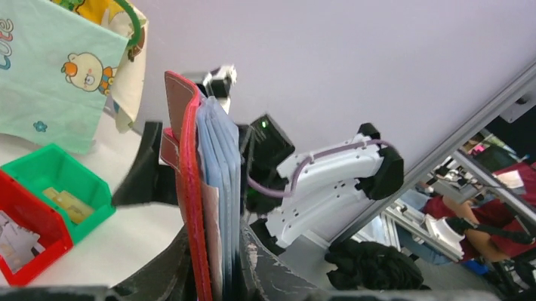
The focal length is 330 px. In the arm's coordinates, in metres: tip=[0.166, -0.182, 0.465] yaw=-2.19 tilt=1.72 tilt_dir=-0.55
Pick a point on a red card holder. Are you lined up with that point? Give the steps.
Red card holder: at (186, 166)
Spot straight below the gripper: below the image
Gap right in the image ≈ -0.032 m
Gap up in the image ≈ -0.030 m, after correcting for the viewing angle (in raw pixels, the point is above the landing spot)
Image right, in the arm's axes = (cos(yaw), sin(yaw)) = (cos(-2.19), sin(-2.19)) = (-0.580, -0.814)
Image up, in the arm's axes = (-sin(yaw), cos(yaw)) = (0.814, -0.580)
Move = gap right × image right + gap up × image up = -0.032 × (-0.580, -0.814) + (-0.030) × (0.814, -0.580) = (-0.006, 0.043) m
Target = tip + move = (0.166, -0.182) + (-0.006, 0.043) = (0.160, -0.139) m
Distance to move = √((-0.006)² + 0.043²) = 0.043 m
Lined up (within 0.02 m)? 0.043 ≥ 0.02, so no
